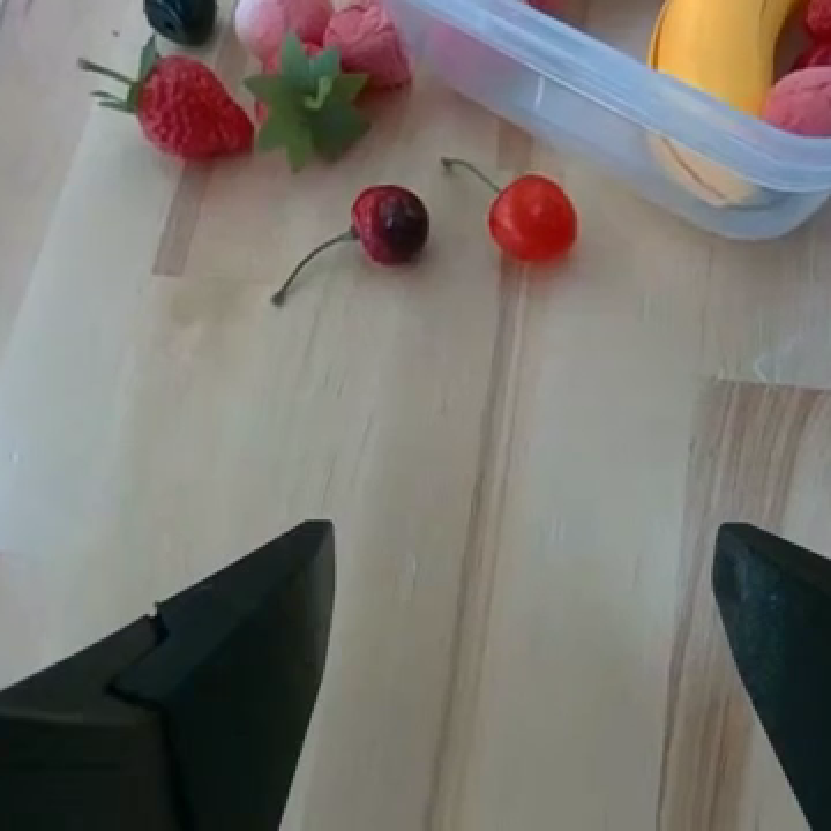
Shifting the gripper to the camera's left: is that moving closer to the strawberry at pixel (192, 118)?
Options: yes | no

yes

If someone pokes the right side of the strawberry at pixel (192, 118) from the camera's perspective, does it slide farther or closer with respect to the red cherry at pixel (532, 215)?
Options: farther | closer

farther

